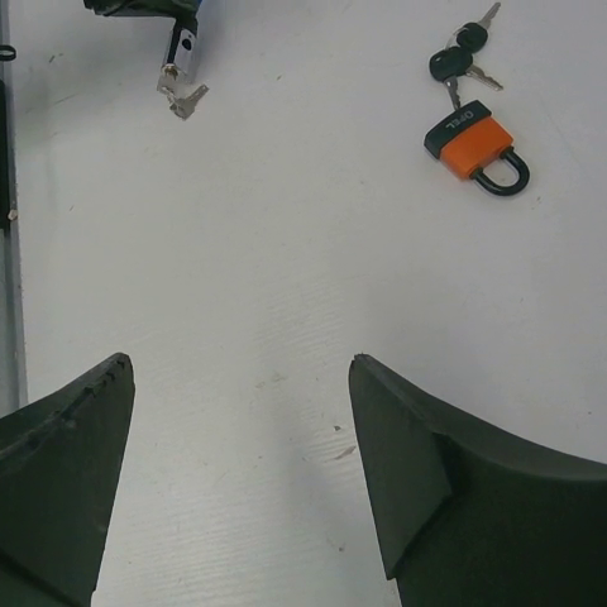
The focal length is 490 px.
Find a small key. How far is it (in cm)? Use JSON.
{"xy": [474, 34], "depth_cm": 38.4}
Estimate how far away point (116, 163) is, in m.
0.452
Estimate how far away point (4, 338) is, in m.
0.426
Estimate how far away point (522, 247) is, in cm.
32.8
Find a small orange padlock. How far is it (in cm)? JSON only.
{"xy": [468, 139], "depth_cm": 34.1}
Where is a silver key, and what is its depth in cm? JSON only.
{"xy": [474, 70], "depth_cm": 37.8}
